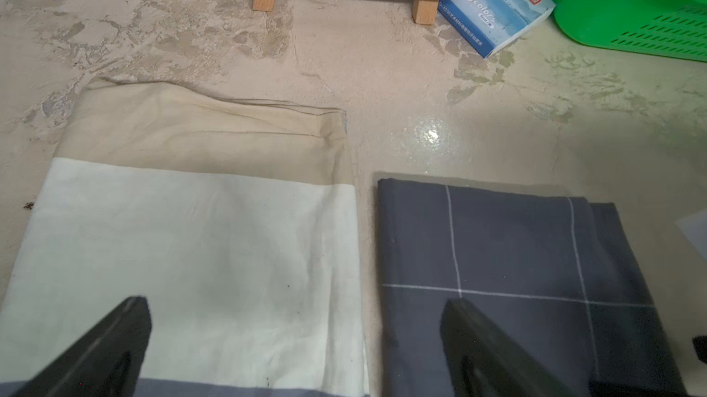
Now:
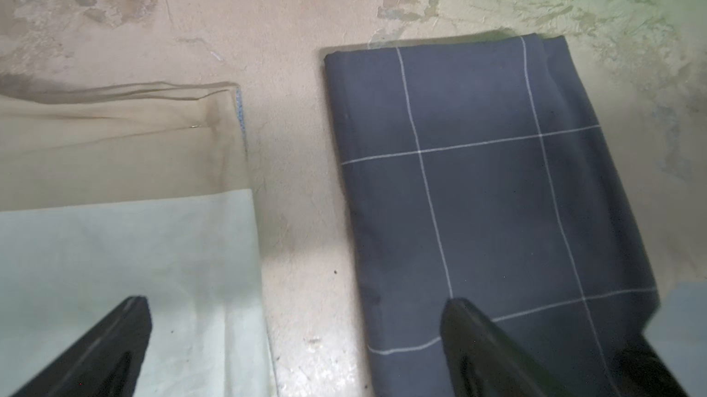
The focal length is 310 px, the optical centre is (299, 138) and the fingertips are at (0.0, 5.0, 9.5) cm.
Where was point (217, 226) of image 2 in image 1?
[328, 209]
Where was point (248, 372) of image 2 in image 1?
[348, 332]
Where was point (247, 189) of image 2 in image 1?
[352, 185]
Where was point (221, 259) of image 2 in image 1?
[331, 235]
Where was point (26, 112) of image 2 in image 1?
[204, 104]
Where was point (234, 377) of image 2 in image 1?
[336, 334]
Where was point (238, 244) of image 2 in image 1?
[343, 225]
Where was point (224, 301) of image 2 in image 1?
[331, 268]
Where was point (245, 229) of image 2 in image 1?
[350, 215]
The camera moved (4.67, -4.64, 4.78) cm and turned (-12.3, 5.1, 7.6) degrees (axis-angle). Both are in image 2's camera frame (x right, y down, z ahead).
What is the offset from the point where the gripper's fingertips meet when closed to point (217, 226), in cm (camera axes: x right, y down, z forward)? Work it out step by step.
Match in image 1: (328, 209)
Lens distortion: small
Corrected for the turn = (328, 209) rotated by (12.3, -5.1, -7.6) degrees = (304, 139)
Shift in x = 304 − 217 = 87 px
Pixels from centre = 304 − 299 = 5 px
Depth = (focal length × move right − pixels from centre × move ahead) ÷ shift = (310 × 4.67 − 5 × 4.78) ÷ 87 = (1447.7 − 23.9) ÷ 87 = 1423.8 ÷ 87 = 16.4 cm
Right of the camera ≈ -4.3 cm
Down from the camera ≈ 4.4 cm
Offset = (right, down, depth) − fingertips = (-4.3, 4.4, 16.4) − (0.0, 5.0, 9.5) = (-4.3, -0.6, 6.9) cm
Would the fingertips close on that exact spot? no
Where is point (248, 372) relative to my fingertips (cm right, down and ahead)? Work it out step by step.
Match in image 1: (348, 332)
Lens distortion: small
Corrected for the turn = (348, 332) rotated by (12.3, -5.1, -7.6) degrees = (335, 242)
Shift in y = 242 − 372 = -130 px
Pixels from centre = 242 − 138 = 104 px
Depth = (focal length × move down − pixels from centre × move ahead) ÷ shift = (310 × (-4.64) − 104 × 4.78) ÷ (-130) = (-1438.4 − 497.12) ÷ (-130) = -1935.52 ÷ (-130) = 14.9 cm
Right of the camera ≈ -2.4 cm
Down from the camera ≈ 10.6 cm
Offset = (right, down, depth) − fingertips = (-2.4, 10.6, 14.9) − (0.0, 5.0, 9.5) = (-2.4, 5.6, 5.4) cm
Would the fingertips close on that exact spot? no
